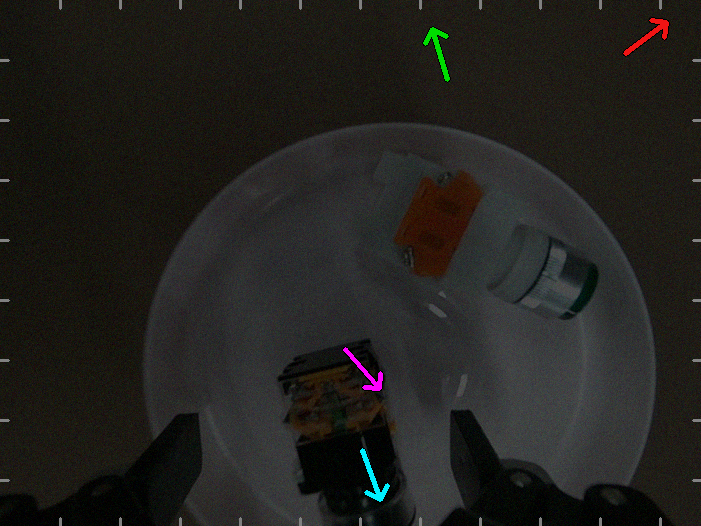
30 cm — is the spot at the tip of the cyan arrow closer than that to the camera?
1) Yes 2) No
1) Yes

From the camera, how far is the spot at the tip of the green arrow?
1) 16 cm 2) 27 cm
1) 16 cm

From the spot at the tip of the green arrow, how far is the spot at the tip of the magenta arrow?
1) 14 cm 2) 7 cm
1) 14 cm

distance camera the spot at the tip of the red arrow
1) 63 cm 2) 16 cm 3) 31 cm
2) 16 cm

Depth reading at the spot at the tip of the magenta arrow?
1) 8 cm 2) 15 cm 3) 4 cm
2) 15 cm

